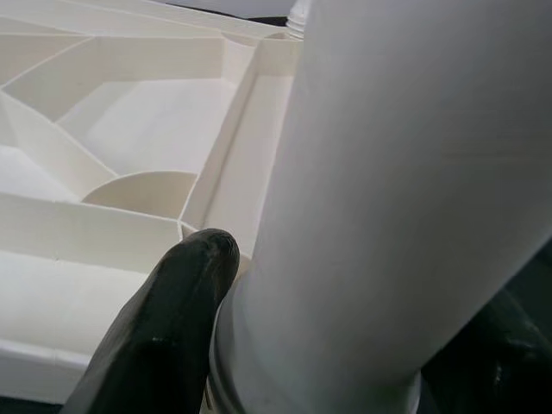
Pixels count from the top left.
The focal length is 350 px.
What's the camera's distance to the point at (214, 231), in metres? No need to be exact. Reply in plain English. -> The point at (214, 231) has a depth from the camera of 0.09 m.
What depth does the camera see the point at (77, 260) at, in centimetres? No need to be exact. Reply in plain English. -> Measured from the camera, the point at (77, 260) is 13 cm away.
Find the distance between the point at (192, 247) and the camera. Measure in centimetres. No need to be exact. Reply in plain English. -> The z-distance from the camera to the point at (192, 247) is 7 cm.
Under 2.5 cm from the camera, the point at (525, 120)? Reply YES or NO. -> NO
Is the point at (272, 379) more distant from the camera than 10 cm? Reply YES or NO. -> NO
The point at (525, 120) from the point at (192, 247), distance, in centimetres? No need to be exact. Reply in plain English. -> The real-world distance between the point at (525, 120) and the point at (192, 247) is approximately 6 cm.
